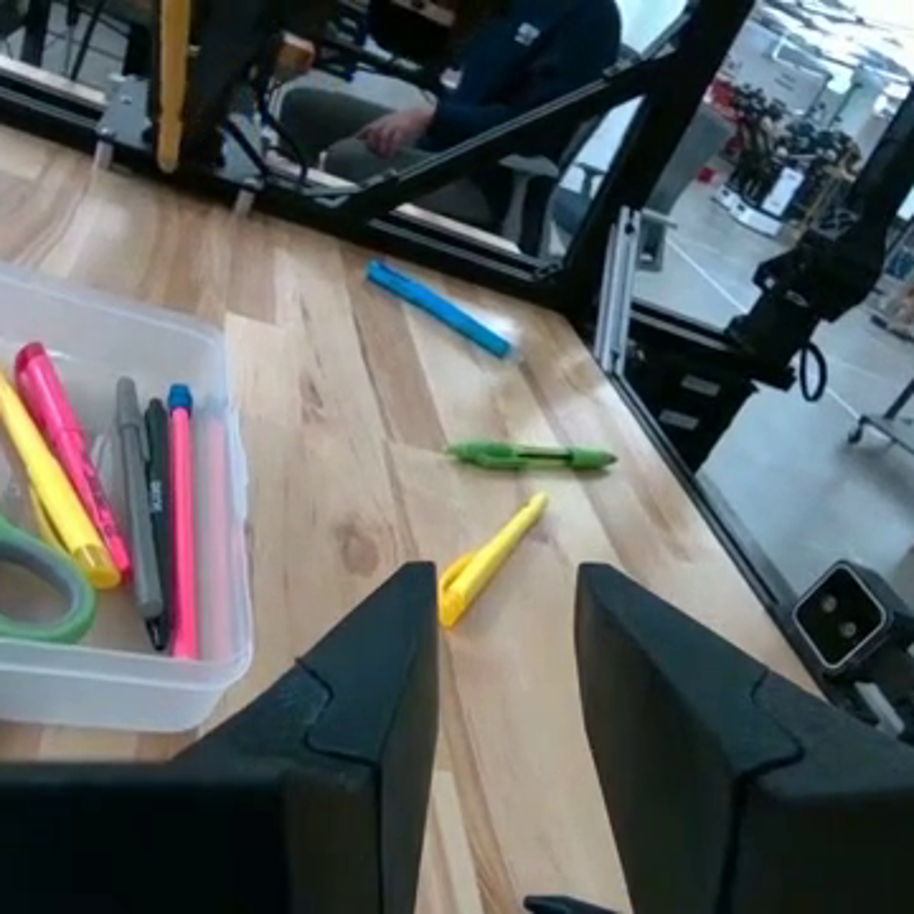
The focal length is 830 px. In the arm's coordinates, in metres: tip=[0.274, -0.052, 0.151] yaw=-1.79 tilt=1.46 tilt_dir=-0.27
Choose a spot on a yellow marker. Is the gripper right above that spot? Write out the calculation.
Yellow marker: pixel (44, 470)
Spot straight below the gripper: below the picture
Error right in the picture ≈ -0.119 m
Error up in the picture ≈ 0.178 m
Picture right, in the arm's axes = (cos(yaw), sin(yaw)) = (cos(-1.79), sin(-1.79)) = (-0.217, -0.976)
Picture up, in the arm's axes = (-sin(yaw), cos(yaw)) = (0.976, -0.217)
Move = error right · picture right + error up · picture up = -0.119 · (-0.217, -0.976) + 0.178 · (0.976, -0.217) = (0.200, 0.078) m
New position = tip + move = (0.274, -0.052) + (0.200, 0.078) = (0.474, 0.026) m
Length of the move = √(0.200² + 0.078²) = 0.215 m
Lined up (within 0.02 m)? 0.215 ≥ 0.02, so no
